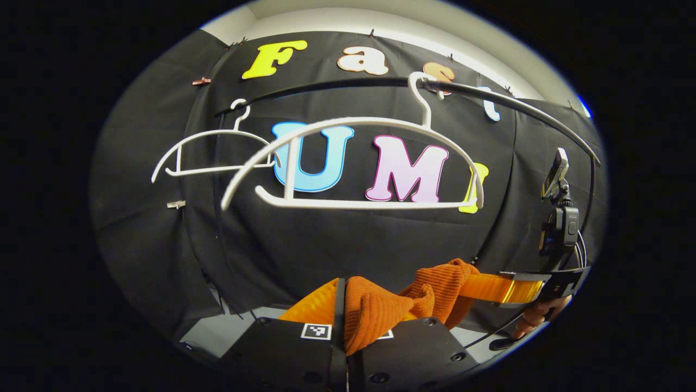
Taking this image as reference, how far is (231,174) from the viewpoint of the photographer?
65.5 centimetres

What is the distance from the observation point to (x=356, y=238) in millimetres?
754

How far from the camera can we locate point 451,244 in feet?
2.669

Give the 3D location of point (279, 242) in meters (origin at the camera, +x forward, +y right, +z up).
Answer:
(0.757, -0.329, -0.239)

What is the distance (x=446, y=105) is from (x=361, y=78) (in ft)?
2.358

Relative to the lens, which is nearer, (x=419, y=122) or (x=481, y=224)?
(x=419, y=122)

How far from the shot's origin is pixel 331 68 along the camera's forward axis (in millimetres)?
581

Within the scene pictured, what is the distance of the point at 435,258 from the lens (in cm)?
83.0

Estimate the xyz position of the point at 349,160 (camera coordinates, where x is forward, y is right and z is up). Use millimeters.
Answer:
(699, 4, 177)

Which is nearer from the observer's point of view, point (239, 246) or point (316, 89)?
point (316, 89)

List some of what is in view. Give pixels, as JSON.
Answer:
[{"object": "black rail", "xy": [516, 106]}, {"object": "orange knit sweater", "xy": [375, 313]}, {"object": "bare white hanger", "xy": [354, 158]}]

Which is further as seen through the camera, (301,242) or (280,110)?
(301,242)

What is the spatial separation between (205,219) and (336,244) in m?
0.727

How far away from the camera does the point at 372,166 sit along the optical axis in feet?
2.341

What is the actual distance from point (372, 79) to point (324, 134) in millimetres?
515

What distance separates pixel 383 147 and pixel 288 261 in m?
0.753

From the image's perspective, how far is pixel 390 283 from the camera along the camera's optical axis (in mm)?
852

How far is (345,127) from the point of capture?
2.173 ft
